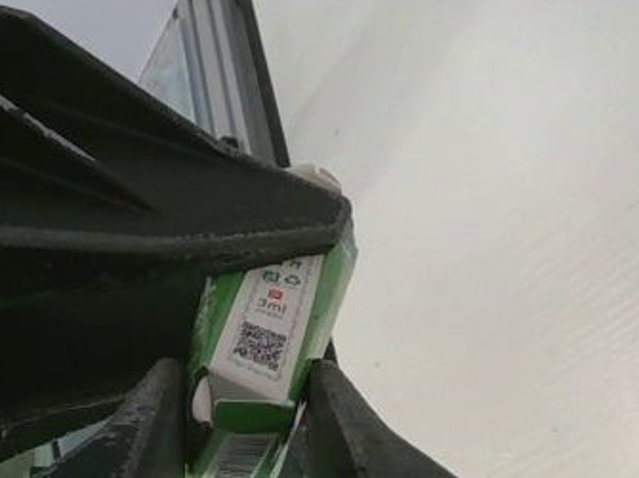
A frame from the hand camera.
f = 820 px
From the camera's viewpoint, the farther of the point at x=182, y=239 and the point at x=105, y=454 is the point at x=182, y=239.
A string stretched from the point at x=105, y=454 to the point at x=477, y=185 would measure 30 centimeters.
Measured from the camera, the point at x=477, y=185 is 37 centimeters away.
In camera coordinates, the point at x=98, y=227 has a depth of 14 centimeters.
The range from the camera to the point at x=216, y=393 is 13 centimeters.
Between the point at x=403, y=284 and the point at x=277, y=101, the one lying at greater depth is the point at x=277, y=101.
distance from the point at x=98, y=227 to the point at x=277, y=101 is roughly 43 centimeters
